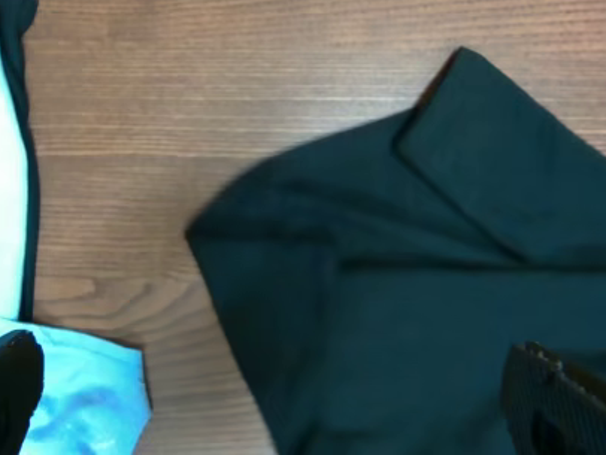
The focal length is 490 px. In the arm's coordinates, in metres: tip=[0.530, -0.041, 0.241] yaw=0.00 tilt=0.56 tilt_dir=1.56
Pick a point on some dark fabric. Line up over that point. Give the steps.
Dark fabric: at (441, 237)
Going straight down, the gripper lands at: (270, 271)
Error right in the image ~ 0.119 m
Error up in the image ~ 0.025 m
Image right, in the arm's axes = (cos(yaw), sin(yaw)) = (cos(0.00), sin(0.00)) = (1.000, 0.000)
Image up, in the arm's axes = (-sin(yaw), cos(yaw)) = (0.000, 1.000)
Move = error right * image right + error up * image up = 0.119 * (1.000, 0.000) + 0.025 * (0.000, 1.000) = (0.119, 0.025) m
Goal = tip + move = (0.530, -0.041) + (0.119, 0.025) = (0.649, -0.016) m
Distance to move = sqrt(0.119**2 + 0.025**2) = 0.122 m
Lined up before the move (within 0.02 m)? 0.122 >= 0.02, so no
